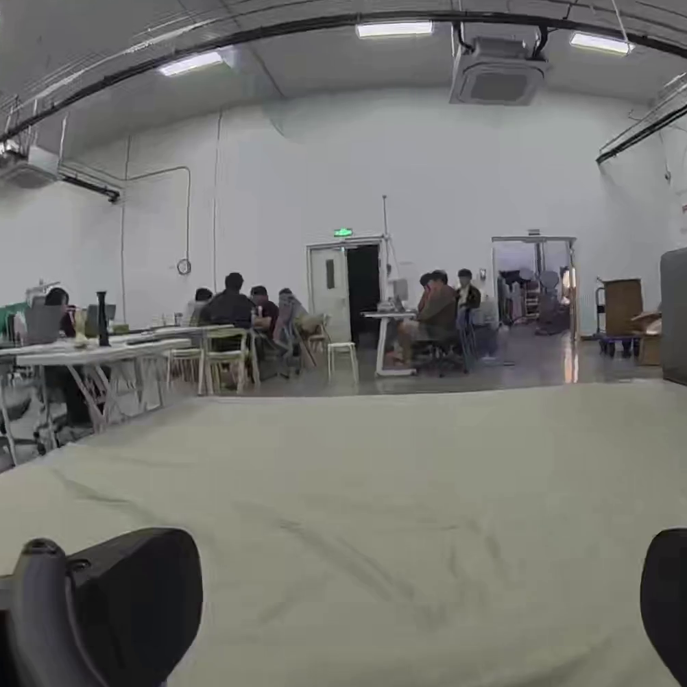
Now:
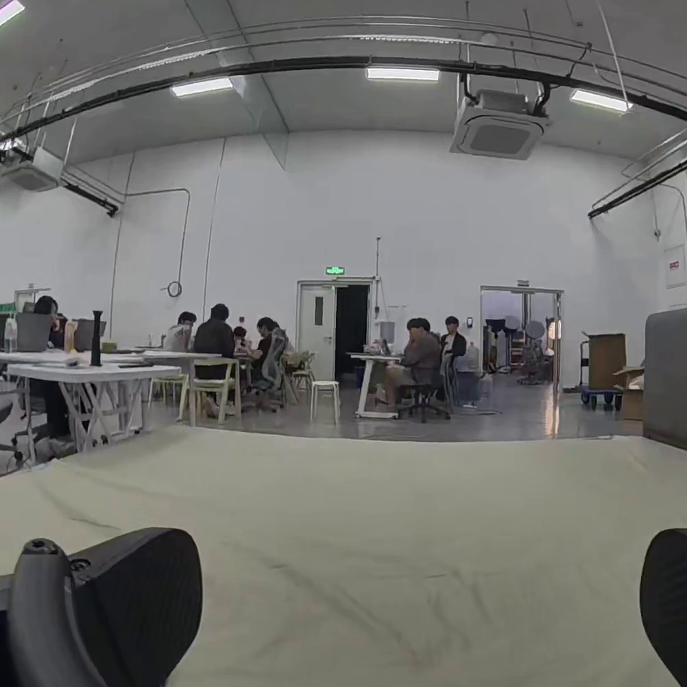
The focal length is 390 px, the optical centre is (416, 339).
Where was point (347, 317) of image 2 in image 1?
[359, 277]
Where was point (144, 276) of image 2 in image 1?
[152, 257]
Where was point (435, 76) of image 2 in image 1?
[428, 28]
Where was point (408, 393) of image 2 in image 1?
[425, 349]
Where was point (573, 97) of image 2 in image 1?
[572, 40]
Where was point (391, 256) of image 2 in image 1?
[399, 212]
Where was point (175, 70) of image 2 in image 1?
[160, 49]
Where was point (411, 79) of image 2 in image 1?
[404, 34]
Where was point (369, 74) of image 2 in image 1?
[360, 32]
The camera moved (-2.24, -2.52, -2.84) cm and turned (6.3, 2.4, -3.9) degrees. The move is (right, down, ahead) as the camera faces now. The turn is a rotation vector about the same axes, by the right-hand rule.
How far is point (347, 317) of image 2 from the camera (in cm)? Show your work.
Match in image 1: (359, 277)
Lens distortion: small
Corrected for the turn = (359, 277) rotated by (-6.3, -2.4, 3.9) degrees = (346, 316)
Shift in x = 346 - 347 = -1 px, too small to triangulate
Depth: about 721.1 cm
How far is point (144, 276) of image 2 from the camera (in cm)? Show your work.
Match in image 1: (152, 257)
Lens distortion: too large to triangulate
Depth: about 684.0 cm
